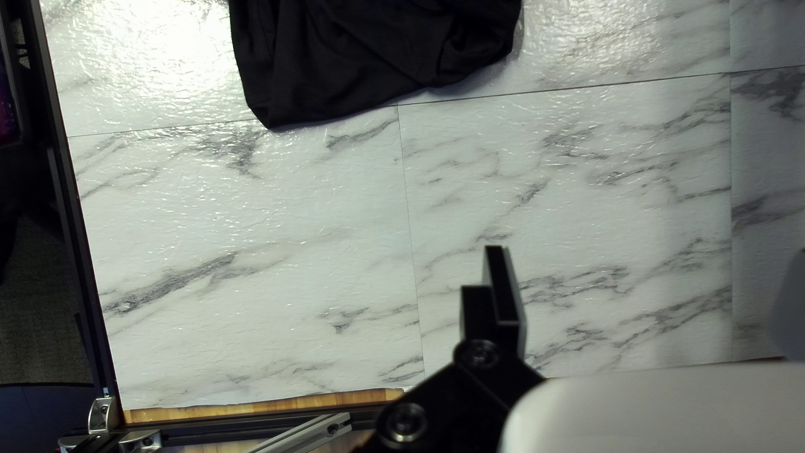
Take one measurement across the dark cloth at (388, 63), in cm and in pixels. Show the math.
Actual size: about 22.4 cm
Endpoints: (237, 63), (488, 63)
Apparent size = 488 - 237 = 251 px
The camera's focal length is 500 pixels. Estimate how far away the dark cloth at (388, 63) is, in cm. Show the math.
Distance from the camera = focal length * actual size / apparent size = 500 * 22.4 / 251 = 44.6 cm
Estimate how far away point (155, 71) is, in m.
0.448
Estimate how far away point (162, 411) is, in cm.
49.8
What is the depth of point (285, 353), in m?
0.490
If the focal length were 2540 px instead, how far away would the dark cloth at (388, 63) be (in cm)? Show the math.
Distance from the camera = focal length * actual size / apparent size = 2540 * 22.4 / 251 = 226.7 cm
